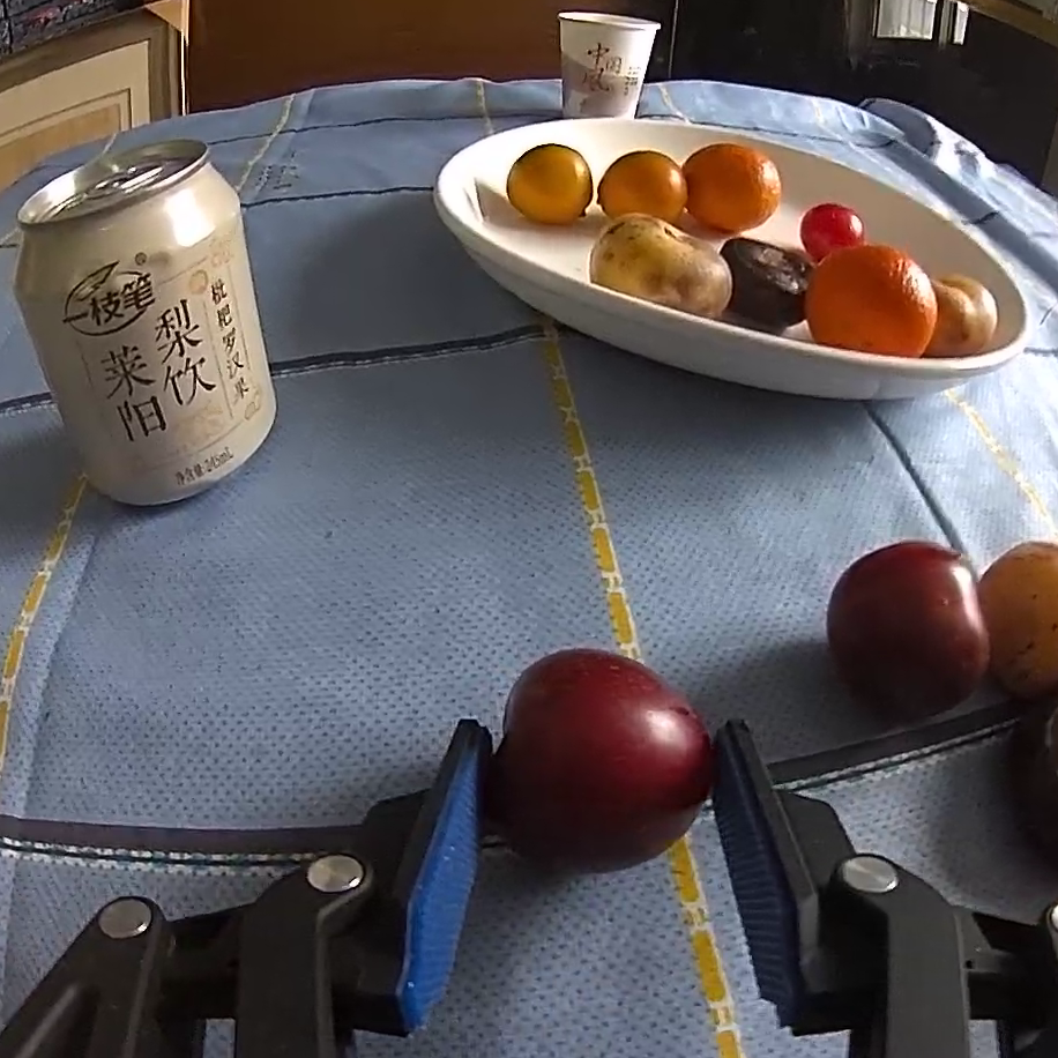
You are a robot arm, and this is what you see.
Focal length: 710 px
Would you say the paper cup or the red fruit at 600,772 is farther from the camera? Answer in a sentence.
The paper cup is the more distant one.
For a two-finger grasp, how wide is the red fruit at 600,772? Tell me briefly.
Close to 0.035 meters.
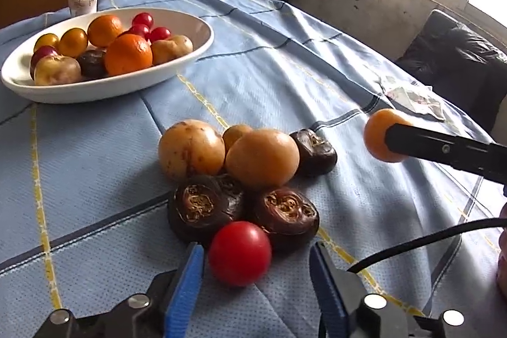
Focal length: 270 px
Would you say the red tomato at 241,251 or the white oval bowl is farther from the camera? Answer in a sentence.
The white oval bowl is the more distant one.
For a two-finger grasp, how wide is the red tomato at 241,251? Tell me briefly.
Close to 0.030 meters.
